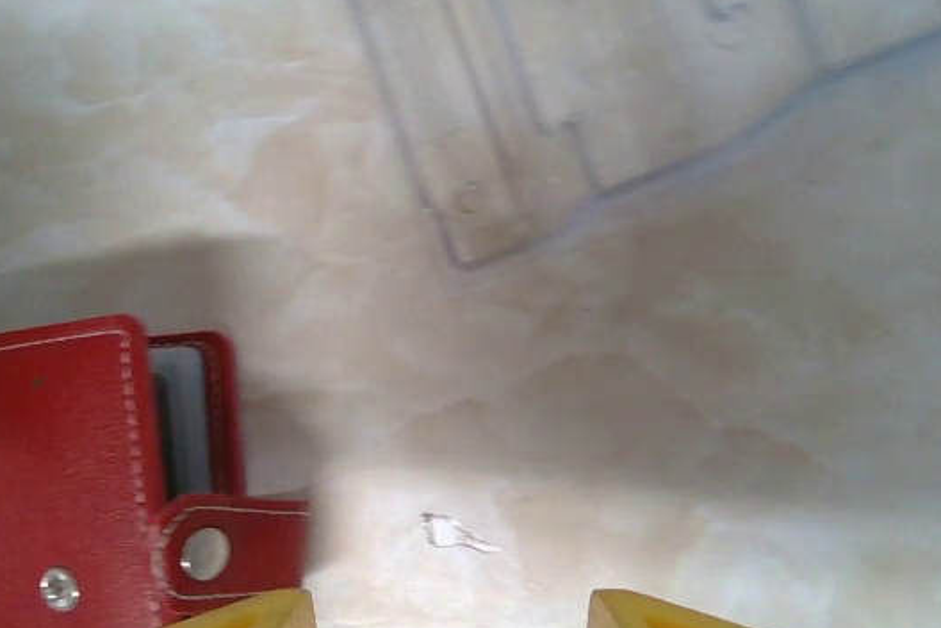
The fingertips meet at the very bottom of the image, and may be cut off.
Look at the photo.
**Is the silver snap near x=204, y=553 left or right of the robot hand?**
Left.

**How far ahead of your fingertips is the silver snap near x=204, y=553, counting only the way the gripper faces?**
3.3 cm.

